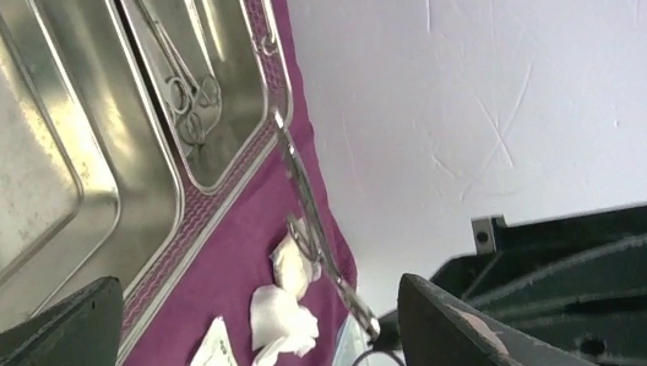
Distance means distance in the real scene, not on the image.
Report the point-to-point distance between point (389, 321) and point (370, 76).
About 542mm
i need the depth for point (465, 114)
About 711mm
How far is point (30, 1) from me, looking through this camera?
About 266mm
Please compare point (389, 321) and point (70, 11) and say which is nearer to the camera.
Point (389, 321)
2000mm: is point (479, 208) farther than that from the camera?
Nope
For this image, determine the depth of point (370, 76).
About 715mm
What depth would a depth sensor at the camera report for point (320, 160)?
About 788mm
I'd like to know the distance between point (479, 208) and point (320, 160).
About 234mm
